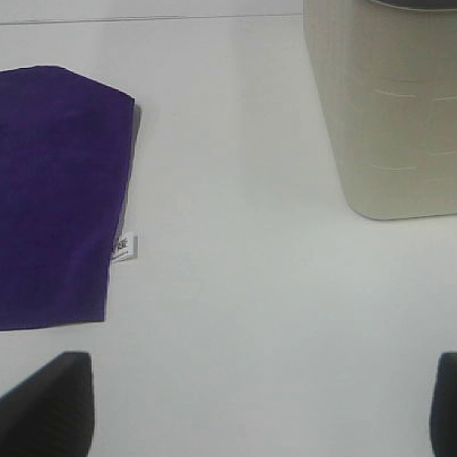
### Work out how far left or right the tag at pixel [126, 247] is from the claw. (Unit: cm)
10.4 centimeters to the left

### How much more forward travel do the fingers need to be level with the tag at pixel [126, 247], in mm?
328 millimeters

